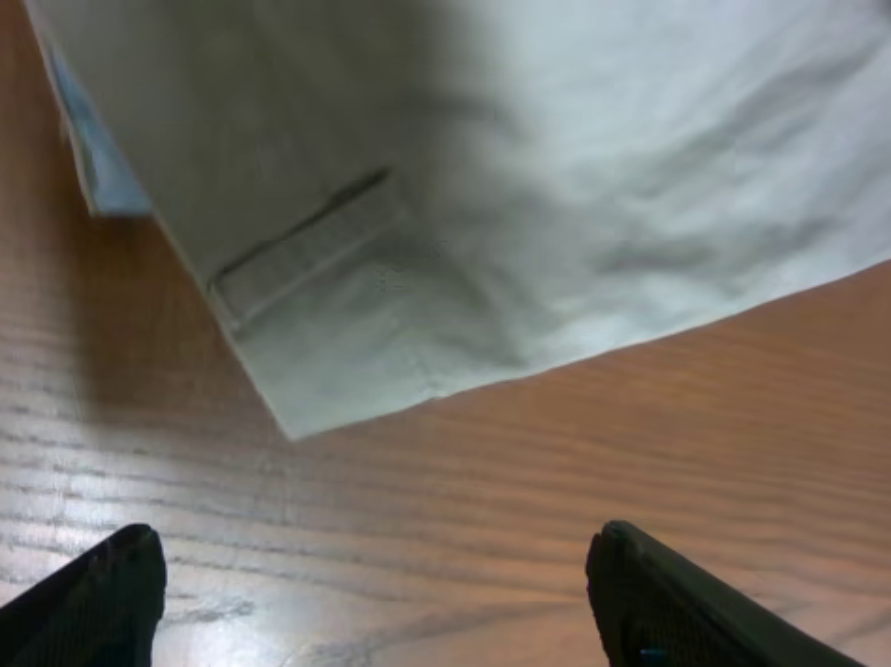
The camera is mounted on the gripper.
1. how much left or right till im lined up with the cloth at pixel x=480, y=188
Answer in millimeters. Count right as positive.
30
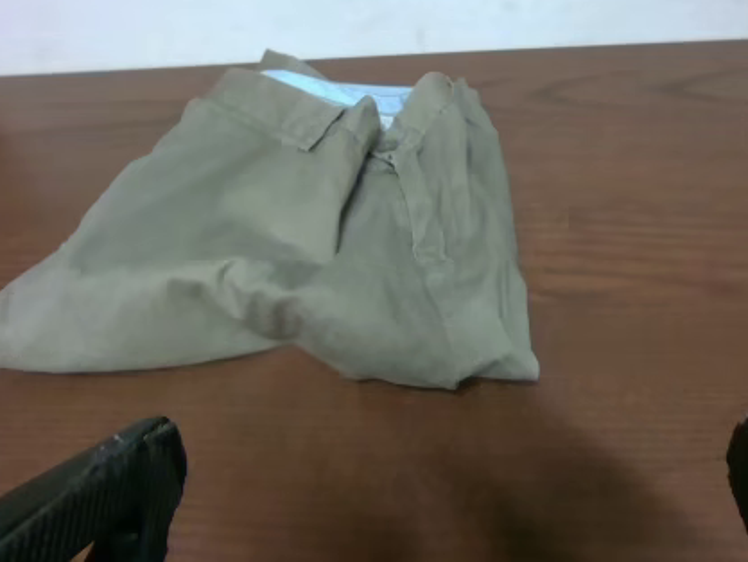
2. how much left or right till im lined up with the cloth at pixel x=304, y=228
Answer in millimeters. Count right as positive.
-86
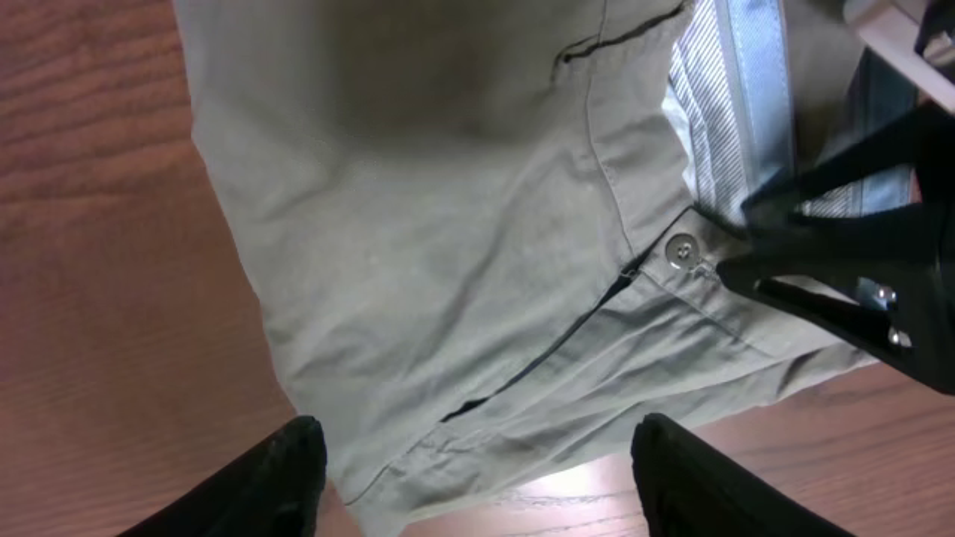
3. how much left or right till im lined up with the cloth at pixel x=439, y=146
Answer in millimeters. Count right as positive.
-15
